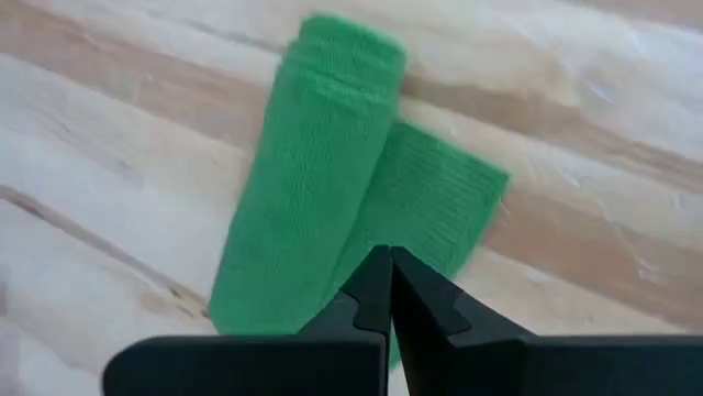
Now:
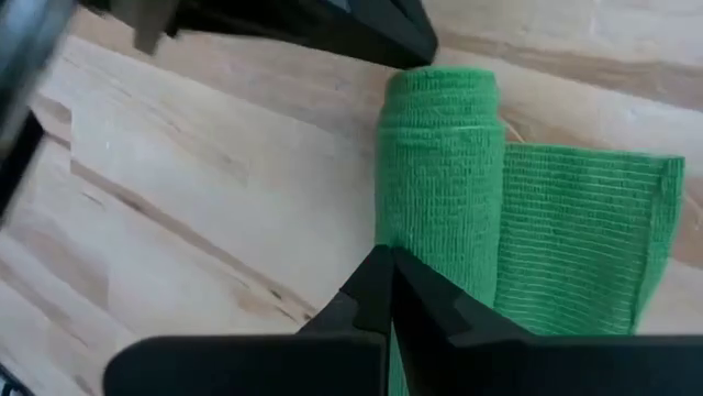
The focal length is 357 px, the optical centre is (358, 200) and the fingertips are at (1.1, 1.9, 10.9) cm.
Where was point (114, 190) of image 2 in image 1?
[9, 195]
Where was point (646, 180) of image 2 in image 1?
[481, 185]
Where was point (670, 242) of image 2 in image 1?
[479, 237]
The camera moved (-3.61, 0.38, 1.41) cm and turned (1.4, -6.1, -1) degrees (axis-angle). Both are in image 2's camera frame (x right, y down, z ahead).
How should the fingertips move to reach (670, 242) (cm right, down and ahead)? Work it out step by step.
In image 1: (479, 237)
Lens distortion: small
Corrected for the turn = (479, 237) rotated by (-1.4, 6.1, 1) degrees = (523, 250)
Disparity in x = 523 - 670 = -147 px
Pixels from centre = 523 - 358 = 165 px
Depth = (focal length * move right - pixels from centre * move ahead) / disparity = (357 * (-3.61) - 165 * 1.41) / (-147) = (-1288.77 - 232.65) / (-147) = -1521.42 / (-147) = 10.3 cm
Right of the camera = (x - centre x) * depth / focal length = (670 - 358) * 10.3 / 357 = 9.0 cm
Down from the camera = (y - centre y) * depth / focal length = (242 - 200) * 10.3 / 357 = 1.2 cm
Offset = (right, down, depth) - fingertips = (9.0, 1.2, 10.3) - (1.1, 1.9, 10.9) = (7.9, -0.7, -0.6) cm
If I closed now, would that point be between the fingertips? no
